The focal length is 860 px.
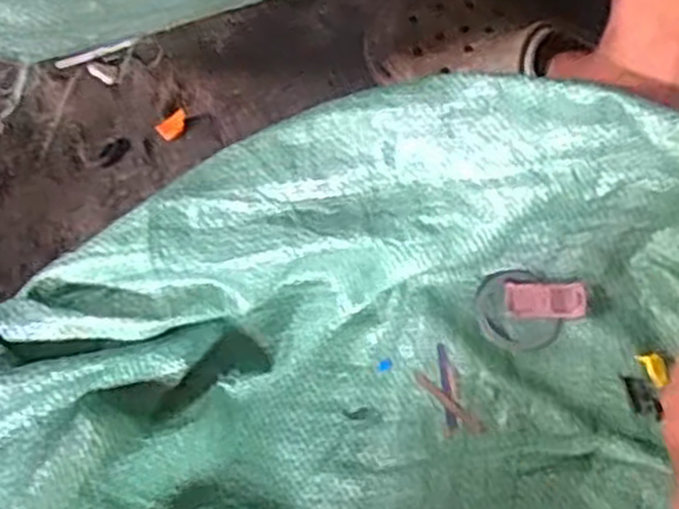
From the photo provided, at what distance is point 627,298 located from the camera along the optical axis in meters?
0.60

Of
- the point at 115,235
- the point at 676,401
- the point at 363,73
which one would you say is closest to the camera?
the point at 676,401

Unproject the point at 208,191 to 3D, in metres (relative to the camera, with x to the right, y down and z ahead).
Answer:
(-0.084, -0.040, 0.549)

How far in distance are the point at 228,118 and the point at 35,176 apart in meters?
0.16

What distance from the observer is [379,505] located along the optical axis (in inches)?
22.23

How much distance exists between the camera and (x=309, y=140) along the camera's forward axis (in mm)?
551

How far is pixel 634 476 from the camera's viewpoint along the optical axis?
551 millimetres

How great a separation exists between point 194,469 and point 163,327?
0.09 meters

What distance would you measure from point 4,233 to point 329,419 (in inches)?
11.43

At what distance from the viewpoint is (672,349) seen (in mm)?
588

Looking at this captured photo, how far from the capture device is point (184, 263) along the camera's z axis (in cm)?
53.5

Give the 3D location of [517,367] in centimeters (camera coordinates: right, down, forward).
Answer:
(12.2, 7.7, 58.8)

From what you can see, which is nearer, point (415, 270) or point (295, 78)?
point (415, 270)

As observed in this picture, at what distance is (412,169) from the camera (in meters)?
0.56

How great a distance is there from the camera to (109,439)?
511mm

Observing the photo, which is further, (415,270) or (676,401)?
(415,270)

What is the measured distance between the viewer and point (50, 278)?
54.5cm

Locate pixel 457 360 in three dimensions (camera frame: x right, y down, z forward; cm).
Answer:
(8.1, 7.3, 59.1)

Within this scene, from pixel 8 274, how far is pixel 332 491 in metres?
0.29

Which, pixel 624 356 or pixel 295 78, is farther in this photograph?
pixel 295 78

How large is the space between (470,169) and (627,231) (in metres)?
0.12

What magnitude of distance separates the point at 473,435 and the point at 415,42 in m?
0.28

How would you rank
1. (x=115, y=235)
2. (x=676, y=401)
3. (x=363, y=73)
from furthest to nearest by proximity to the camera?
(x=363, y=73)
(x=115, y=235)
(x=676, y=401)
